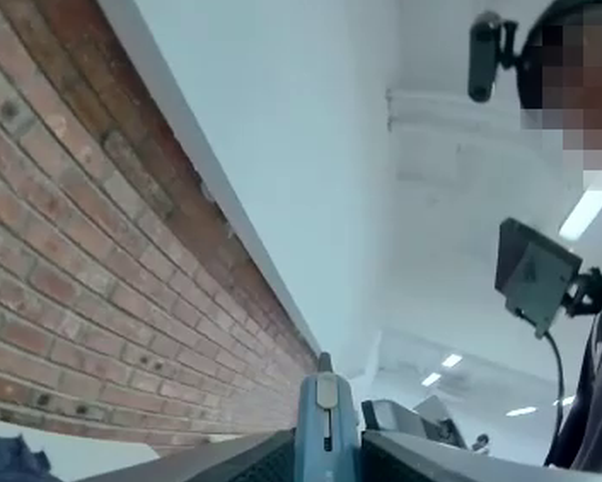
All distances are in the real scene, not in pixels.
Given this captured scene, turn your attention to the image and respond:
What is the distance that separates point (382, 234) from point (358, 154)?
1083 millimetres

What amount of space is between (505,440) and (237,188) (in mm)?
6650

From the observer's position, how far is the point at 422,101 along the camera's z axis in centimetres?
143.9

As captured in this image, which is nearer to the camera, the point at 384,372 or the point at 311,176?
the point at 311,176

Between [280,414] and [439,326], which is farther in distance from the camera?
[439,326]

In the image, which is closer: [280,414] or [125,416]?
[125,416]

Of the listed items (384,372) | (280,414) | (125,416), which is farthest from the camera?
(384,372)

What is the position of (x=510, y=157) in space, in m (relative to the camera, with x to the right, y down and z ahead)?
(1.545, -0.727, 1.643)

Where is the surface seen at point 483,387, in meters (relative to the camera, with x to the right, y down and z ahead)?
(3.562, 2.663, 3.711)

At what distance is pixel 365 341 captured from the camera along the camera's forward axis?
2330 mm

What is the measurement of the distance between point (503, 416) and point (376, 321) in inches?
173.31

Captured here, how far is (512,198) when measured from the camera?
6.012 feet

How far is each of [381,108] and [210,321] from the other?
146.4 cm

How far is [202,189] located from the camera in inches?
27.83

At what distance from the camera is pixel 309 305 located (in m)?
1.17

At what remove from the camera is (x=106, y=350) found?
49.9 centimetres

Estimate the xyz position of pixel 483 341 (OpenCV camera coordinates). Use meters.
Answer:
(1.848, 0.928, 2.088)

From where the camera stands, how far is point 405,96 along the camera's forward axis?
1472mm

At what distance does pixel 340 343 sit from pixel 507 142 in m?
1.78

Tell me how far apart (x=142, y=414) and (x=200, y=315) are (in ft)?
1.16

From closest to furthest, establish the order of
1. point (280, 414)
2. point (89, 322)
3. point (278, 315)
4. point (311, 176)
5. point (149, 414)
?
1. point (89, 322)
2. point (149, 414)
3. point (311, 176)
4. point (278, 315)
5. point (280, 414)

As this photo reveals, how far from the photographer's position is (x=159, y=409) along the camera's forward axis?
0.64 metres

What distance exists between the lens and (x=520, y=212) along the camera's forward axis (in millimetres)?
1854
